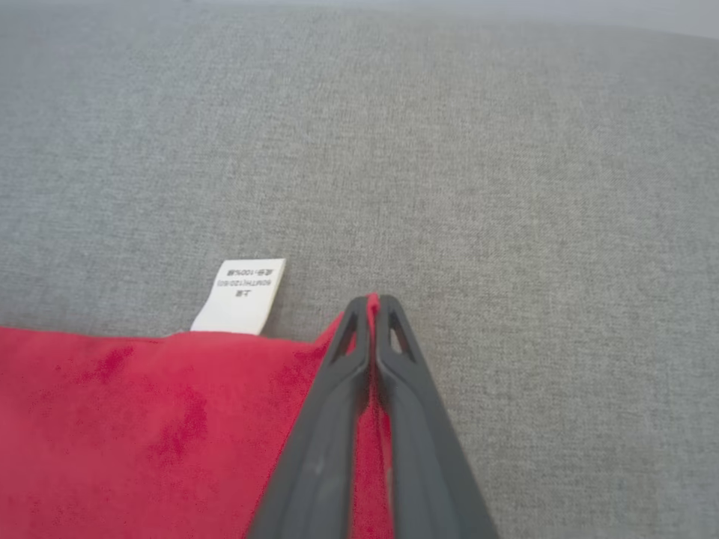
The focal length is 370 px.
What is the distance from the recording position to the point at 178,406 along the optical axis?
0.121 metres

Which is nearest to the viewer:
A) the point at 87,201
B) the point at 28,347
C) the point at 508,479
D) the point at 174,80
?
the point at 508,479

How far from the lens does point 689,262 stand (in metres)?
0.136

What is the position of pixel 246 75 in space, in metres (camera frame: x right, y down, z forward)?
(-0.055, -0.095, 0.191)

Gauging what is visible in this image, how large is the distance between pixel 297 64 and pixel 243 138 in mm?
52

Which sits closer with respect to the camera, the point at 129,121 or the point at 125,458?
the point at 125,458

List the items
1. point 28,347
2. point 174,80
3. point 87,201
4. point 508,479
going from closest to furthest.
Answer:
point 508,479
point 28,347
point 87,201
point 174,80

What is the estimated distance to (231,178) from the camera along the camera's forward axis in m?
0.164

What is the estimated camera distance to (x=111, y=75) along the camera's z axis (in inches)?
7.79

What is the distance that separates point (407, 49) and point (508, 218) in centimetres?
10.9

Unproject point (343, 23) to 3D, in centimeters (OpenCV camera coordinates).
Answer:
(-0.8, -13.2, 20.6)

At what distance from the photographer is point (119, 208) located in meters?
0.162

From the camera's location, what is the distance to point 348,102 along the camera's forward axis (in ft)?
0.585

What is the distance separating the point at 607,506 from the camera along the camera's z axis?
0.349 feet

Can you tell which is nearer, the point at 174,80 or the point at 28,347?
the point at 28,347

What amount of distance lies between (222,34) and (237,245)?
130 millimetres

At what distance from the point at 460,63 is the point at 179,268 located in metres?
0.164

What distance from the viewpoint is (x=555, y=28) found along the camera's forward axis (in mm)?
202

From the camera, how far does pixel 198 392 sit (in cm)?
12.2

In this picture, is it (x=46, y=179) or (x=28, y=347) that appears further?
(x=46, y=179)

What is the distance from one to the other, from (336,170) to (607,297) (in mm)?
121

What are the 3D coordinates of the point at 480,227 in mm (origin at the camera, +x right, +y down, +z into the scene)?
(49, -17, 147)

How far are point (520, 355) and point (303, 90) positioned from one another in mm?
154
